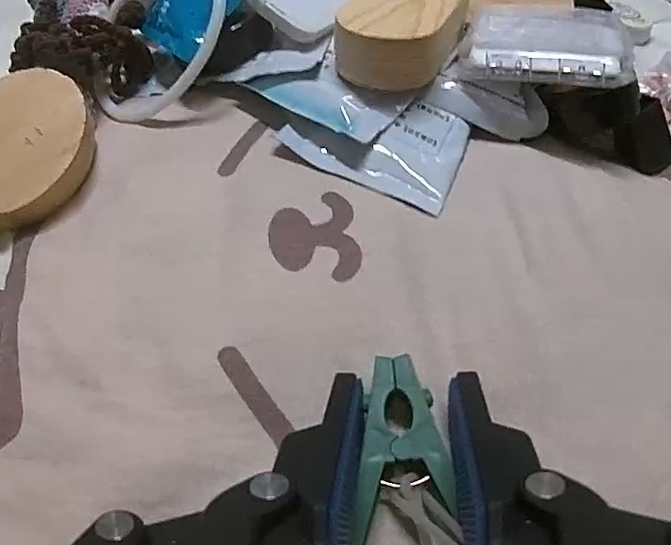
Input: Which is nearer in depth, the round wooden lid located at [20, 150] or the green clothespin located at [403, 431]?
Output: green clothespin
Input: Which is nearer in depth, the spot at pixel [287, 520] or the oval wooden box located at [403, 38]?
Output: spot at pixel [287, 520]
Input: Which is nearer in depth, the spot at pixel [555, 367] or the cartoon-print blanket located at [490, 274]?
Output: spot at pixel [555, 367]
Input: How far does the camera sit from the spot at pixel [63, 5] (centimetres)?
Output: 20.6
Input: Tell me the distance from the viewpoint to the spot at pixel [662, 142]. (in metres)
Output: 0.186
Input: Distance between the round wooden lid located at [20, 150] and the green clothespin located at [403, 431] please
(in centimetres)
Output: 16.8
